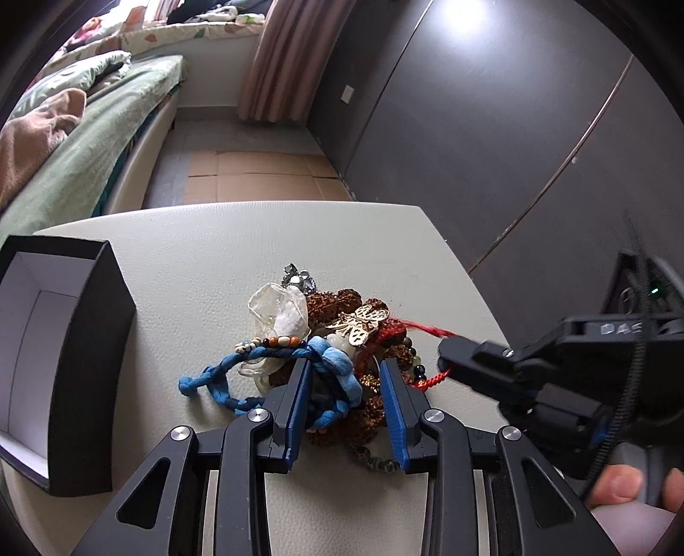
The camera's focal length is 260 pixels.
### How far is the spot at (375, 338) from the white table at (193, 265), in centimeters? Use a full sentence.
The straight-line distance between the spot at (375, 338) and the white table at (193, 265) is 12.8 centimeters.

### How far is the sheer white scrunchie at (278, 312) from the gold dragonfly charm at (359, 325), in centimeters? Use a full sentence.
The straight-line distance between the sheer white scrunchie at (278, 312) and the gold dragonfly charm at (359, 325) is 4.4 centimeters.

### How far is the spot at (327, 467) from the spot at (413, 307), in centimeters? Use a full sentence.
The straight-line distance between the spot at (327, 467) and the spot at (413, 307) is 13.3 centimeters.

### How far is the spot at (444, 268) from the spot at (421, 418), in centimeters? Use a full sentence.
The straight-line distance between the spot at (444, 268) and the spot at (421, 418) is 19.5 centimeters.

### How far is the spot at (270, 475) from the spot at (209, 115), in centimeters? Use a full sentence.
The straight-line distance between the spot at (270, 475) and the spot at (209, 115) is 170.2 centimeters.

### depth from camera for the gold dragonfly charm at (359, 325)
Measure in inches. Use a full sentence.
The distance between the lens and the gold dragonfly charm at (359, 325) is 5.6 inches.

